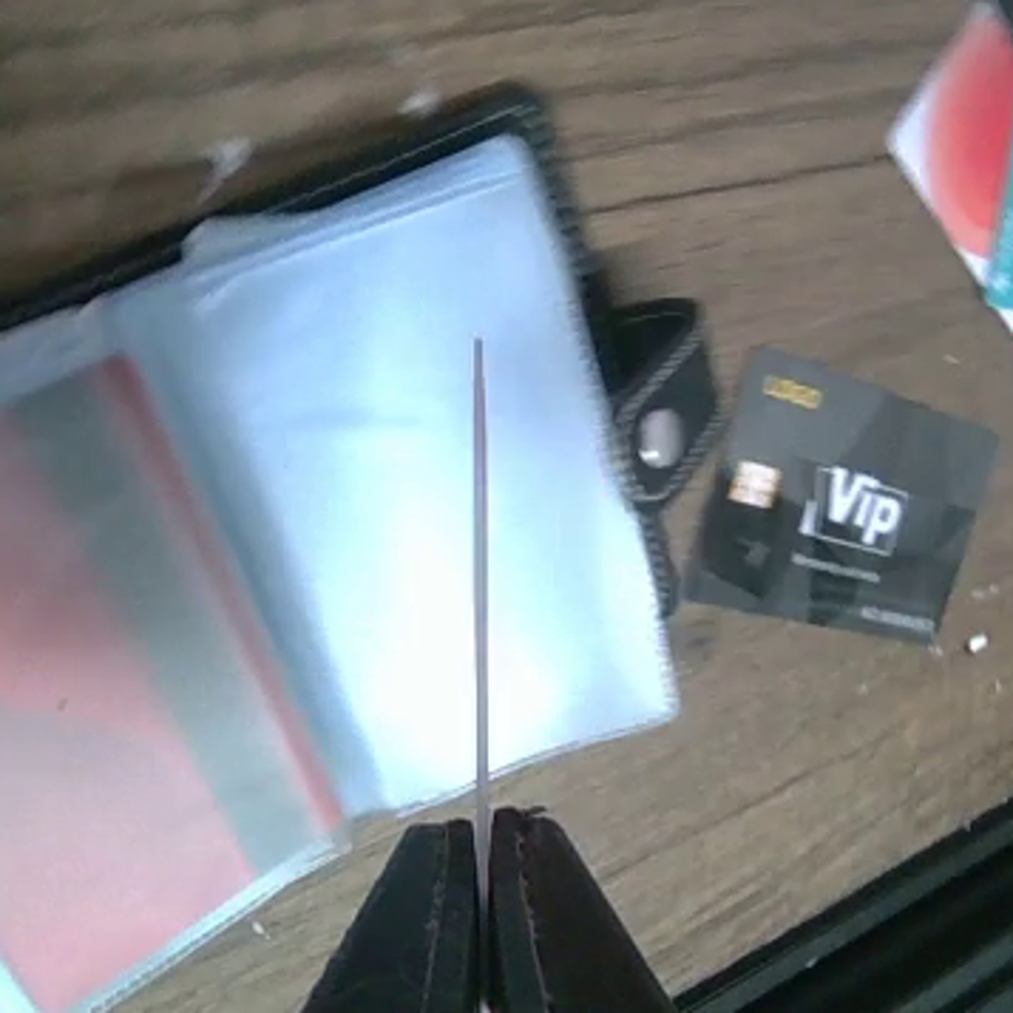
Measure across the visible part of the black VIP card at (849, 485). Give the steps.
Actual size ≈ 5.3 cm
Opposite edges: (810, 621), (877, 390)
Size in pixels = √((877 - 810)² + (621 - 390)²) = 241 px
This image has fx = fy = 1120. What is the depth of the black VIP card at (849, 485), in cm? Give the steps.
Depth = focal length · actual size / size in pixels = 1120 · 5.3 / 241 = 24.6 cm
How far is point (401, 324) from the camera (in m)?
0.17
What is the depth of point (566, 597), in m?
0.18
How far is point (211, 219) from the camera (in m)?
0.16
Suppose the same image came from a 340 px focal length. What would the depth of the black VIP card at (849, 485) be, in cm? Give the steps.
Depth = focal length · actual size / size in pixels = 340 · 5.3 / 241 = 7.5 cm
